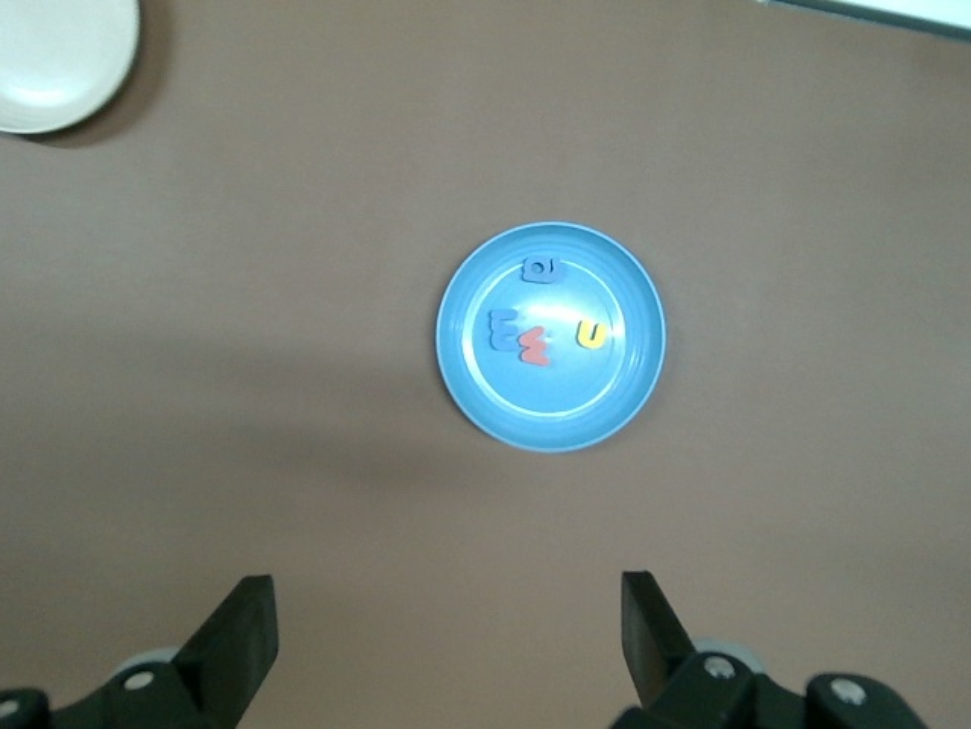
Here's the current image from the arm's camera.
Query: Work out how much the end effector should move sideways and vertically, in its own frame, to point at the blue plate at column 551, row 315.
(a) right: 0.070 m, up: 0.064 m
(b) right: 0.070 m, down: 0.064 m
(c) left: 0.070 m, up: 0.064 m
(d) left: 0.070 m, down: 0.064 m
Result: a
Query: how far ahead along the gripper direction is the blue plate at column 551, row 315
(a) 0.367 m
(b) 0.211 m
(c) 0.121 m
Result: a
